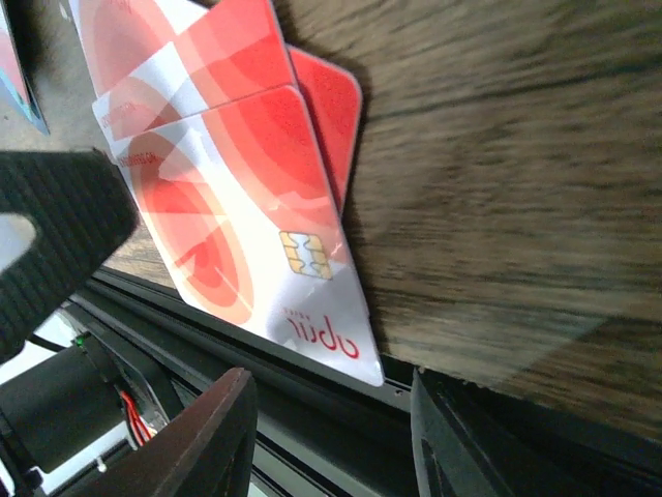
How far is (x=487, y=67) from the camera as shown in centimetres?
4.0

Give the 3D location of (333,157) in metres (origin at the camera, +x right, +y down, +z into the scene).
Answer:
(0.001, -0.013, 0.059)

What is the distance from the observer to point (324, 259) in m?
0.07

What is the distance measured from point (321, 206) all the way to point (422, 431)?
1.98 inches

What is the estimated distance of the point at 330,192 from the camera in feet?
0.21

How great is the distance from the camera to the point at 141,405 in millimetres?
252

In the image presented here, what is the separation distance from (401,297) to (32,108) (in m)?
0.17

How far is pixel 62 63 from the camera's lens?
0.380 feet

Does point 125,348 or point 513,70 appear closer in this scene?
point 513,70

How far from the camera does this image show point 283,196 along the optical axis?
7.1cm

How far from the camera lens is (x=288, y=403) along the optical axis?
0.13 m

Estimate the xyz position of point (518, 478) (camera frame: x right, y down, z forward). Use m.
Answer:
(0.025, 0.030, 0.053)

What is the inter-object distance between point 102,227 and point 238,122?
0.102 ft

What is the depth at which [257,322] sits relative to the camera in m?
0.10

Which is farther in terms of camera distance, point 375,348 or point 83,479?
point 83,479

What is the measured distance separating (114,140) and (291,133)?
0.08 meters

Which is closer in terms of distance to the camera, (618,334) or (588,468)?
(618,334)
